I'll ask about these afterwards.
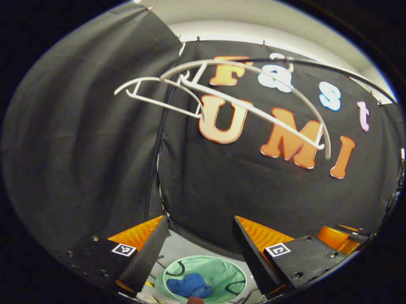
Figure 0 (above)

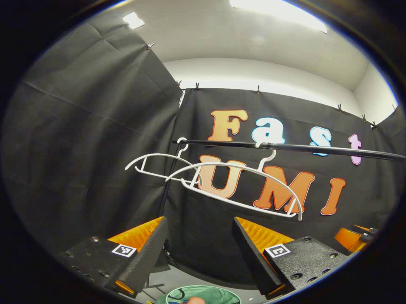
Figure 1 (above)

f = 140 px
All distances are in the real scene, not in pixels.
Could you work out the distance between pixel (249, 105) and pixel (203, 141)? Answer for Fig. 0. Around 380 mm, point to point.
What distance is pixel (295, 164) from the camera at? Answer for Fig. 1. Roughly 722 mm.
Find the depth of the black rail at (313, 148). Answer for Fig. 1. The black rail at (313, 148) sits about 251 mm away.
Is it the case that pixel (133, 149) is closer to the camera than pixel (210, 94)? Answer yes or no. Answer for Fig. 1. Yes.
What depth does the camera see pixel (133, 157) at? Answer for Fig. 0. Close to 780 mm.
